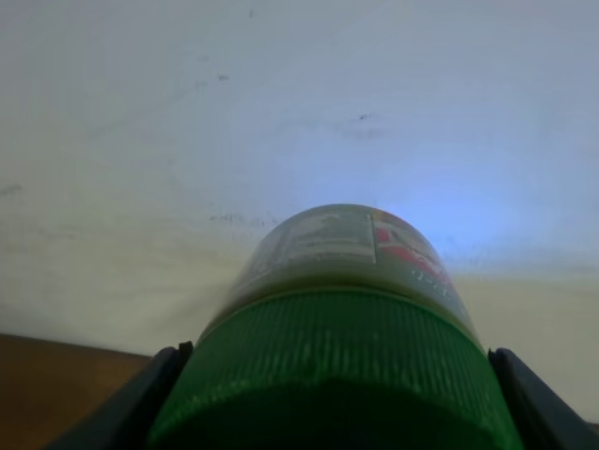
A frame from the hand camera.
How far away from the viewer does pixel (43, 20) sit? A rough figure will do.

22 centimeters or so.

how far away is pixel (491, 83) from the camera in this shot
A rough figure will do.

Maybe 16 centimeters.

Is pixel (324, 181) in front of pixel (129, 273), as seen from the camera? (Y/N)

Y

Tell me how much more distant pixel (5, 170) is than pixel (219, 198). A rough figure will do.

Roughly 6 centimeters.

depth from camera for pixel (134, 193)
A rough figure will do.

Estimated at 27 centimeters.

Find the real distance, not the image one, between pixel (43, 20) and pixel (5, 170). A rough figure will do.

Around 13 centimeters, point to point.

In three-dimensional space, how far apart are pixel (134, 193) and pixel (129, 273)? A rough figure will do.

Approximately 8 centimeters.

